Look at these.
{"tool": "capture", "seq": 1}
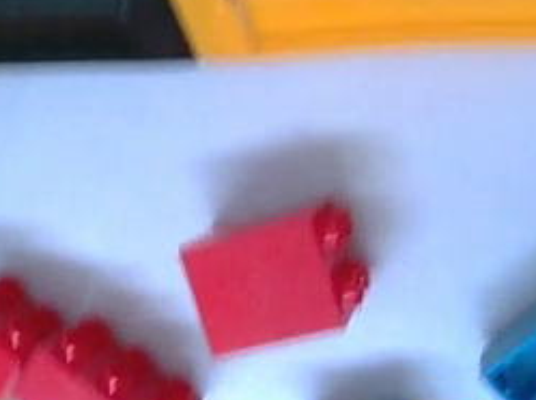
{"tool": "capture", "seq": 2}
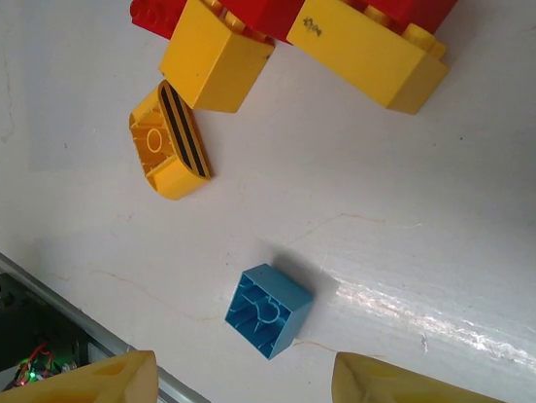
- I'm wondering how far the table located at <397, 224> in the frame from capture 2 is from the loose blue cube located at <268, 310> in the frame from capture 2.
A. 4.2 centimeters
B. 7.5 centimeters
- B
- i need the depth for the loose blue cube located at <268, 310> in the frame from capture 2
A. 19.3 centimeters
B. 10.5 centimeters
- A
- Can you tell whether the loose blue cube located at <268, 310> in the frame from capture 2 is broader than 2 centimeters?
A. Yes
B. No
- A
